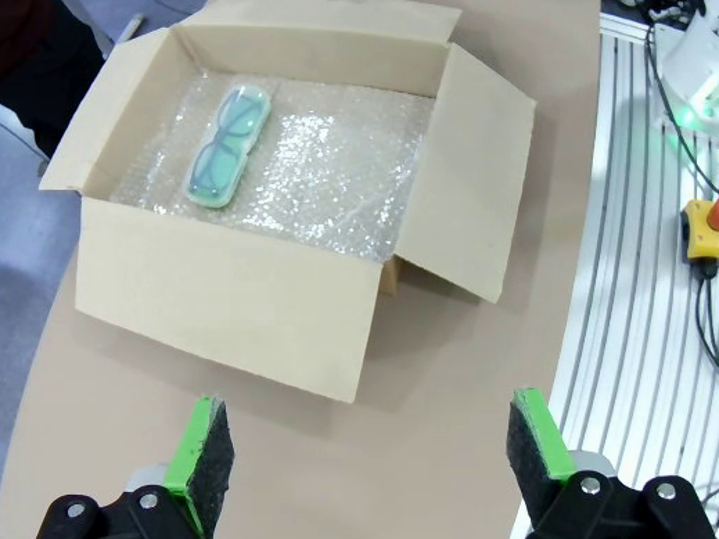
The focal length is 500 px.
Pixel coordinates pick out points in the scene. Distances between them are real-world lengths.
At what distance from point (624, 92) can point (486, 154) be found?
450mm

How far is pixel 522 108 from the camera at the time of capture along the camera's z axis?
0.513 m

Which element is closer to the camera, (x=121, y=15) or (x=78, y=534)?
(x=78, y=534)

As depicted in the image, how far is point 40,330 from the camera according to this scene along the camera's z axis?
153.6 centimetres

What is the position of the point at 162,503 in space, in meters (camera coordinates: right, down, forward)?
(-0.050, 0.058, 0.110)

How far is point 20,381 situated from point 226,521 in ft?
4.925

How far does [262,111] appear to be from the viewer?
1.937 feet

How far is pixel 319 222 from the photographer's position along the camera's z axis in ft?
1.792

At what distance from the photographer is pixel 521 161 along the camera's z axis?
0.495 meters

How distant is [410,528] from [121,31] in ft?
7.623

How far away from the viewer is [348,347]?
435 mm

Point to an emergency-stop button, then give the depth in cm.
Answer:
(712, 221), 56.3 cm

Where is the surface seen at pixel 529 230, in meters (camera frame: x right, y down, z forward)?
(0.184, -0.043, 0.519)

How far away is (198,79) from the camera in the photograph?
0.642 metres

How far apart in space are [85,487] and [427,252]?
472mm

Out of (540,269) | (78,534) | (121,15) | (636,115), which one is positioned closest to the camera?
(78,534)

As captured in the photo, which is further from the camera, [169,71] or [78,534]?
[169,71]

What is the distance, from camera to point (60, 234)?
64.83 inches
